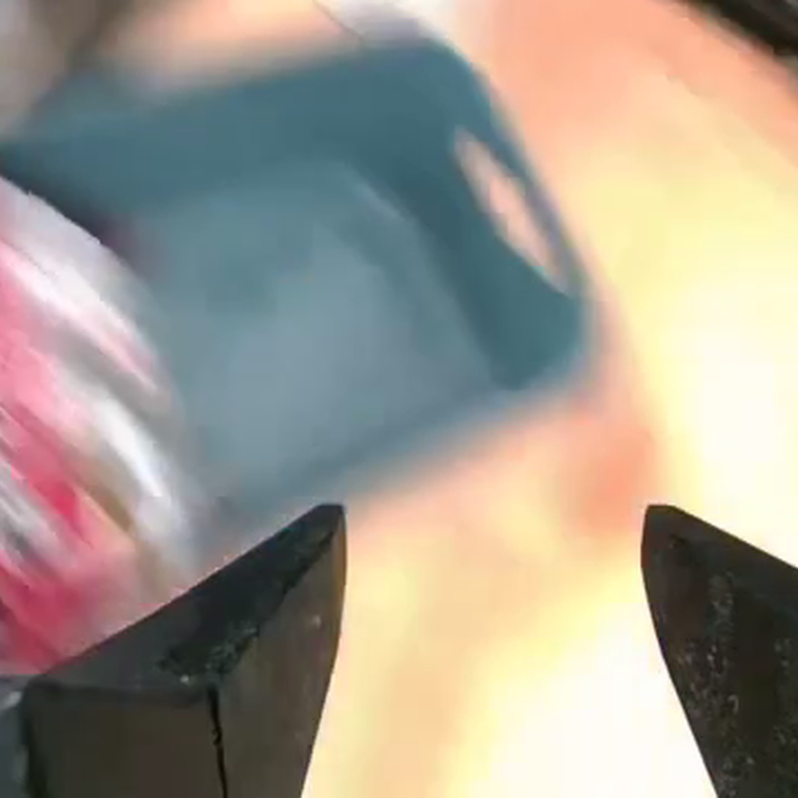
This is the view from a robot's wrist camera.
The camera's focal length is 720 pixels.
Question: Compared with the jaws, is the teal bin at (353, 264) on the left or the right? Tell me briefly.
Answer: Horizontally, the teal bin at (353, 264) is offset from the gripper to the left.

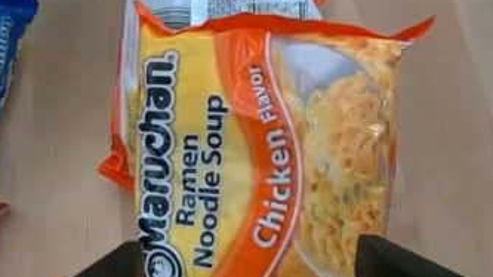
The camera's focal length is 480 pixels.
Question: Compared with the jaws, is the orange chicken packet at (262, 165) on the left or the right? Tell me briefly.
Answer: Horizontally, the orange chicken packet at (262, 165) is offset from the gripper to the right.

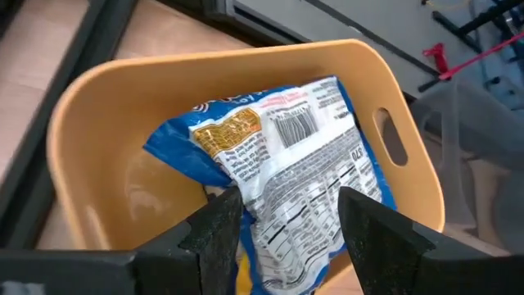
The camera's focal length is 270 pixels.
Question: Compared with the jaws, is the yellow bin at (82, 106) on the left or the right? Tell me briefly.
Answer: Horizontally, the yellow bin at (82, 106) is offset from the gripper to the left.

